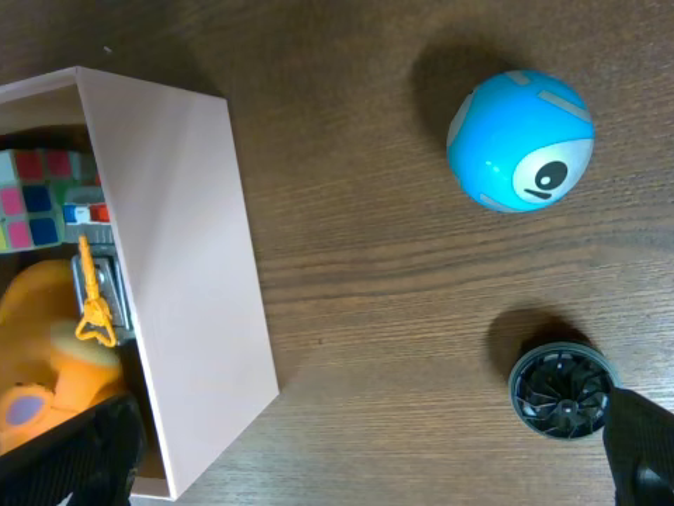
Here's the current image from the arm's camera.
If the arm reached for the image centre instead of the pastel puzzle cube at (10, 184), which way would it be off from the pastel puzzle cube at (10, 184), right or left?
right
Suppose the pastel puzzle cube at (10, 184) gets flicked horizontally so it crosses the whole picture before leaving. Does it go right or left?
right
